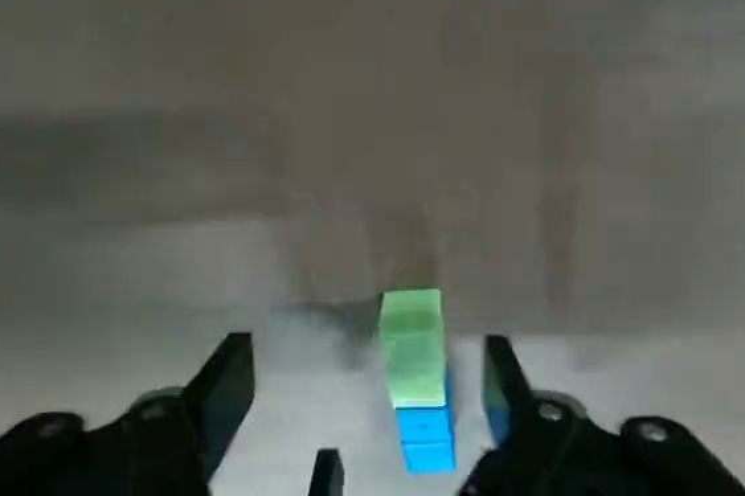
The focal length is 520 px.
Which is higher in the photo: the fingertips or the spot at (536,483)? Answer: In the photo, the fingertips appear higher than the spot at (536,483).
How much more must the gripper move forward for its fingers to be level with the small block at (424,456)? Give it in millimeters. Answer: About 22 mm along the axis.
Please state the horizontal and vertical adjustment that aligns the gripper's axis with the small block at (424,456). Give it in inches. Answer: Shift 0.7 in to the right and 2.0 in down.
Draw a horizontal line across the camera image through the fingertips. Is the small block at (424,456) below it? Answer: Yes.
